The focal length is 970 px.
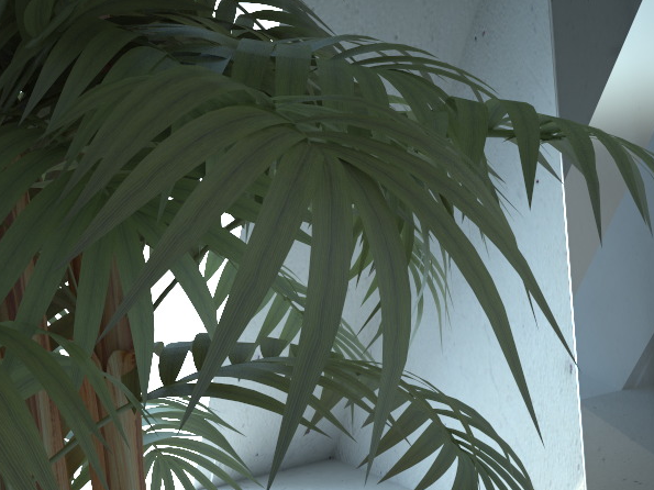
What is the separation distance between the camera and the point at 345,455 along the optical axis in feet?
8.95

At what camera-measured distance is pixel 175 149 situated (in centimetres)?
22

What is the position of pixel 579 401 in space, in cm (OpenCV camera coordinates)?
(48, 30, 189)

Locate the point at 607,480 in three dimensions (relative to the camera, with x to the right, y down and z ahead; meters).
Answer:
(0.52, 0.44, 1.84)

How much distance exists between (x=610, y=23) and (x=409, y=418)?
1.20 metres

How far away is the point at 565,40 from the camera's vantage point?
1.82 m

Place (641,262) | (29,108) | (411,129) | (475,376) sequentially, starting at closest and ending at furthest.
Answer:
(411,129) < (29,108) < (641,262) < (475,376)

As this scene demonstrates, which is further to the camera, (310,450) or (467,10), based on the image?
(310,450)

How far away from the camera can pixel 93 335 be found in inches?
13.8

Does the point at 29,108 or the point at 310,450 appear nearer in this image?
the point at 29,108

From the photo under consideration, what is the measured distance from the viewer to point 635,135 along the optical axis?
5.59 feet

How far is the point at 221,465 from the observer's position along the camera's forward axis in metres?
2.56

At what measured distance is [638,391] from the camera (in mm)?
1756

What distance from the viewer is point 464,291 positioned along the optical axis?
2.16 metres

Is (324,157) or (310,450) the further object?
(310,450)

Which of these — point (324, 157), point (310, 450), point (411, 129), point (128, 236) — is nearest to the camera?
point (324, 157)

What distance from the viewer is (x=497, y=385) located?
2.10 m

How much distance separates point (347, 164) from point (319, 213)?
27 millimetres

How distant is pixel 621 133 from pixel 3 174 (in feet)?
4.92

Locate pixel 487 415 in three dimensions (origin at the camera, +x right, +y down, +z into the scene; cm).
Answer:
(35, 37, 214)

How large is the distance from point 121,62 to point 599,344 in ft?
5.12

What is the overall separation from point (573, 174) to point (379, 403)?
1678 millimetres

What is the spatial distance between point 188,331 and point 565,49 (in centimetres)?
115
